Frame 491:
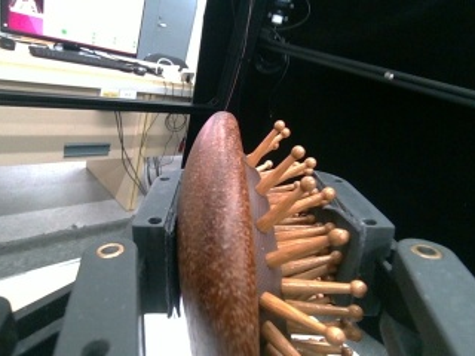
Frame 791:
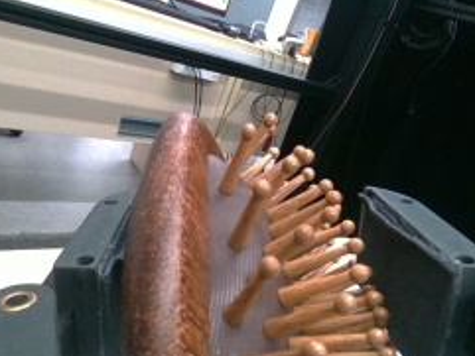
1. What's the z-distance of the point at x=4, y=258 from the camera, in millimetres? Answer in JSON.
{"result_mm": 325}
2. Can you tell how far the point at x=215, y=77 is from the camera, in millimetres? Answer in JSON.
{"result_mm": 1449}
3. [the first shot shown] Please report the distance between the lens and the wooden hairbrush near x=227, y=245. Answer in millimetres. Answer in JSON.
{"result_mm": 70}
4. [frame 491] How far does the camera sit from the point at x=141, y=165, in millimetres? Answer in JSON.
{"result_mm": 1654}
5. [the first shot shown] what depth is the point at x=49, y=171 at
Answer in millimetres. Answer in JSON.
{"result_mm": 1852}
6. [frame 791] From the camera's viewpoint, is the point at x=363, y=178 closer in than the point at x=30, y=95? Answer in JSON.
{"result": false}
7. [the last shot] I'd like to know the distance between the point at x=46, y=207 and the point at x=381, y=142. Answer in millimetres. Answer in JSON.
{"result_mm": 1164}
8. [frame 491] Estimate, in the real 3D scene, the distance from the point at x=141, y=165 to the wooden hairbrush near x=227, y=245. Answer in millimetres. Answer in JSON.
{"result_mm": 1663}
